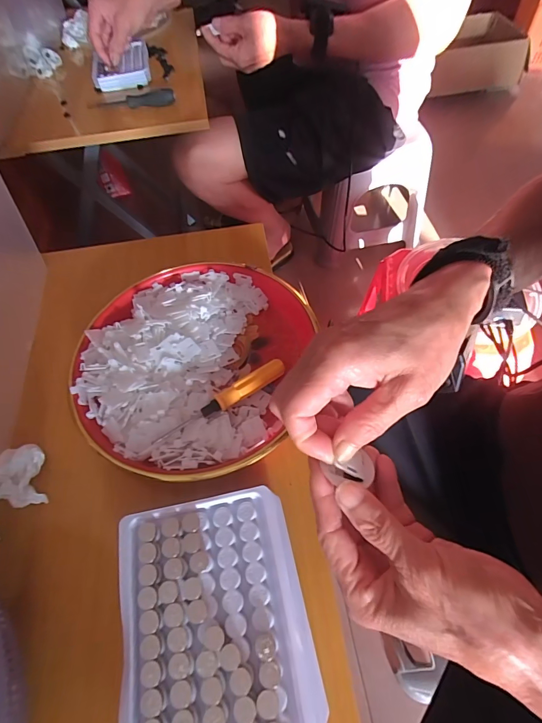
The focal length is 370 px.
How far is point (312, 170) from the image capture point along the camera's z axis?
73.6 cm

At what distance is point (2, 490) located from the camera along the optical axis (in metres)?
0.292

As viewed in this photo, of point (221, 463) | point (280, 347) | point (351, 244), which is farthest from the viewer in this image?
point (351, 244)

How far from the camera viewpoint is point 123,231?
1.193m

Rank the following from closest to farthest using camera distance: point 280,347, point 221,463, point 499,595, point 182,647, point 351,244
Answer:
1. point 499,595
2. point 182,647
3. point 221,463
4. point 280,347
5. point 351,244

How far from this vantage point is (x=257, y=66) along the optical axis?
61.2 centimetres

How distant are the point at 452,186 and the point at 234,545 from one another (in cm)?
179.6

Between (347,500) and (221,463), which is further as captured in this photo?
(221,463)

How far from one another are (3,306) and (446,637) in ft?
1.678

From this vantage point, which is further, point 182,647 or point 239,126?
point 239,126

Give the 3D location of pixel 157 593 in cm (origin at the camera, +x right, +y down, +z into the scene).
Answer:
(-6.6, 13.5, 21.5)

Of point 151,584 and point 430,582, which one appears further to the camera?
point 151,584

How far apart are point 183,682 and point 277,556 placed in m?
0.078

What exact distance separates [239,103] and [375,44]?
16.58 inches

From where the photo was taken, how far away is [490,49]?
1.403 metres

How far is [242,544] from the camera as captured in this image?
23.2 cm

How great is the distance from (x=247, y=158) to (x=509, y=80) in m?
1.506

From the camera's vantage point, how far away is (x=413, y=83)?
68.3 centimetres

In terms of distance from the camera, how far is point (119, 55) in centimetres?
62.1

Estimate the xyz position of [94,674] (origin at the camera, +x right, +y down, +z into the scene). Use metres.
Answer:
(-0.117, 0.208, 0.247)

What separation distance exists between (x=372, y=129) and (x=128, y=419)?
705 mm

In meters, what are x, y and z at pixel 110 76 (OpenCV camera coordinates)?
(-0.260, -0.462, 0.603)

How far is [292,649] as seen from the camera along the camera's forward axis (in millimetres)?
207
